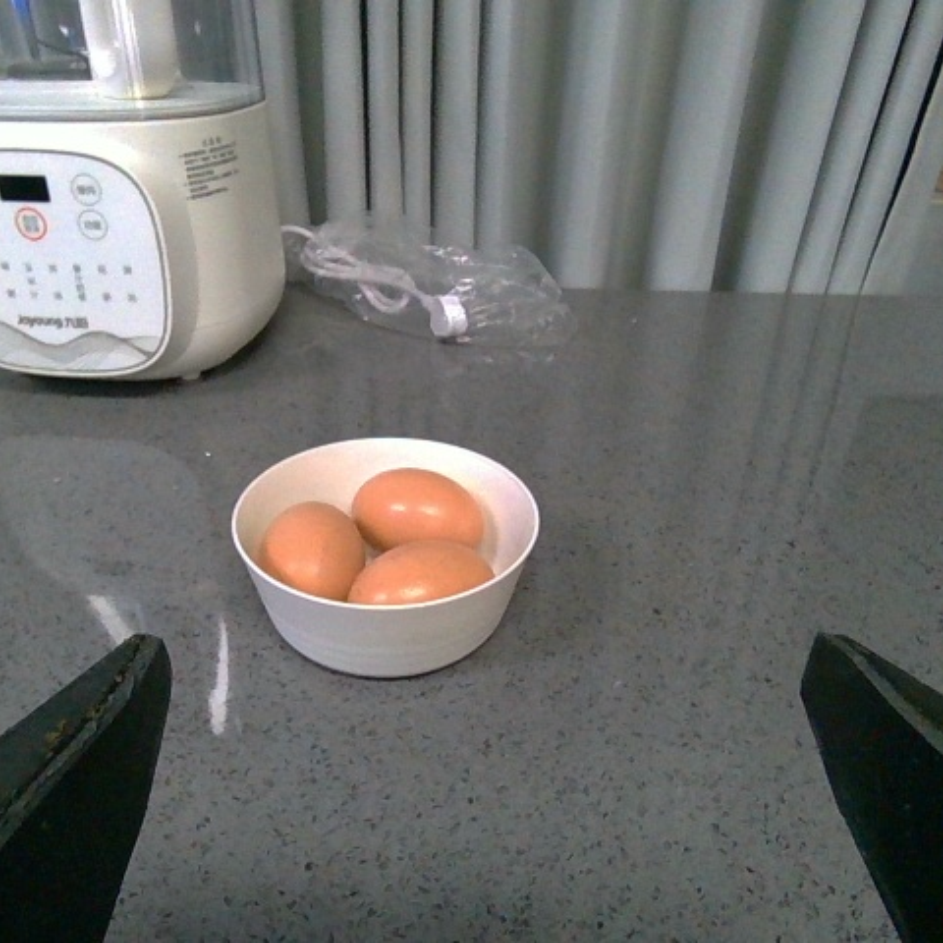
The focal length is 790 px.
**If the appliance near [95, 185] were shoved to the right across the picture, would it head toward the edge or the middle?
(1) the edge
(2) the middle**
2

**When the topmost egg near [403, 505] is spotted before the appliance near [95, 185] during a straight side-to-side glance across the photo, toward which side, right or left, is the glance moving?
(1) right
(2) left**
2

